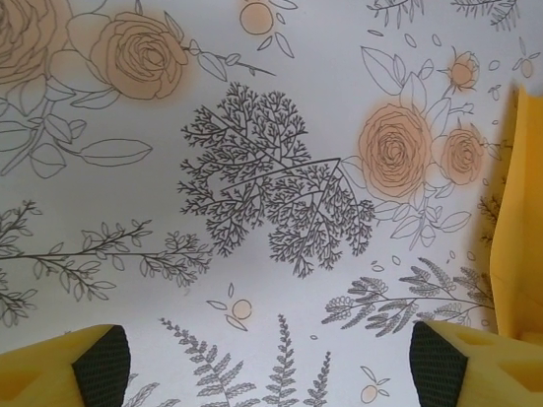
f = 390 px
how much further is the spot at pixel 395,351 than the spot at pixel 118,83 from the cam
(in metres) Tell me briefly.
My estimate is 0.055 m.
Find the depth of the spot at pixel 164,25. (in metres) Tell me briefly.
About 0.119 m.
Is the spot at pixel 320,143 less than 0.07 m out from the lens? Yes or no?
No.
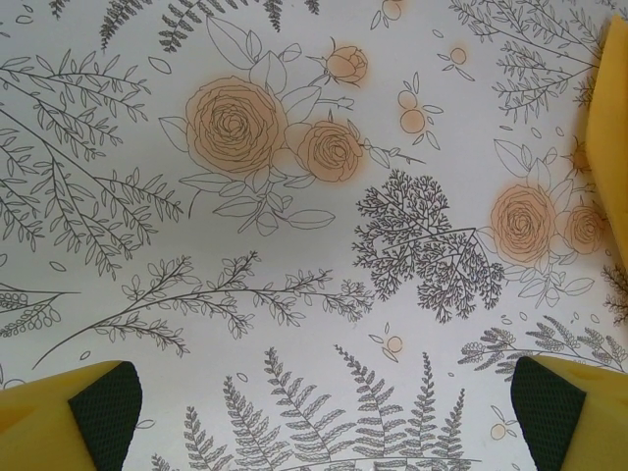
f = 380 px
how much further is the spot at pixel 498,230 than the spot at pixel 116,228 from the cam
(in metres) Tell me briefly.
My estimate is 0.046 m.
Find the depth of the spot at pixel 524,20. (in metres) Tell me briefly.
About 0.195 m.
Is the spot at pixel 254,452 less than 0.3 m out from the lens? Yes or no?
Yes.
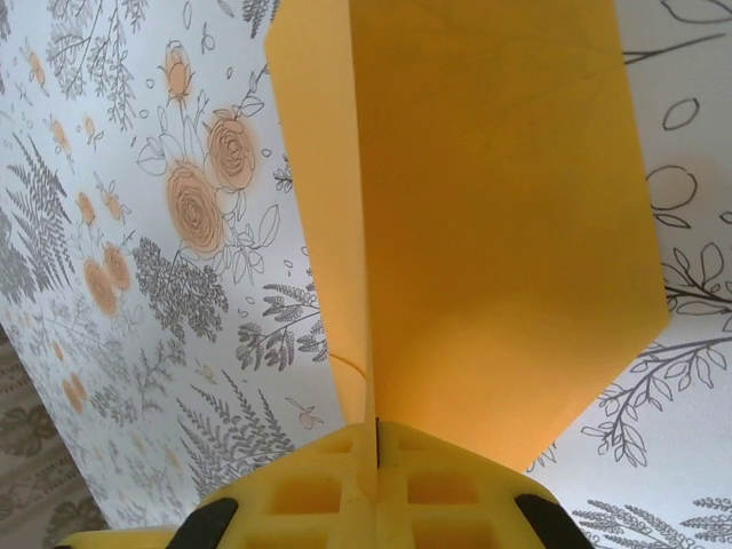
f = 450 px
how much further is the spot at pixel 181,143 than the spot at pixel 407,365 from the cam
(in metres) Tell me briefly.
My estimate is 0.047 m.
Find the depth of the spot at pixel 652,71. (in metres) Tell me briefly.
About 0.083 m.
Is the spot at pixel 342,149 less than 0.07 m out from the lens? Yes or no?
No.
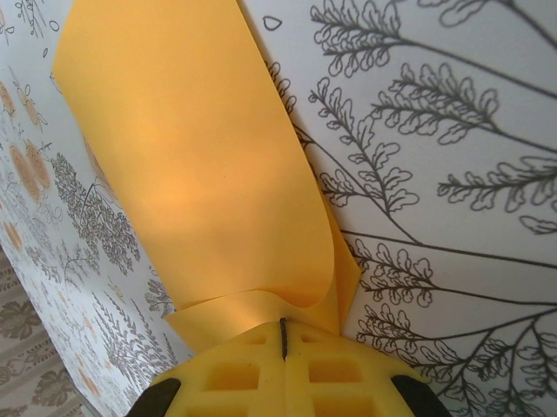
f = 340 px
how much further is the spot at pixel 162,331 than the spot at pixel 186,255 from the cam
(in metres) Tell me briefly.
My estimate is 0.052 m.
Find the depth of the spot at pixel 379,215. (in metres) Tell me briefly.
About 0.062 m.
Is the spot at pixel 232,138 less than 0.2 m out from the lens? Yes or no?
Yes.
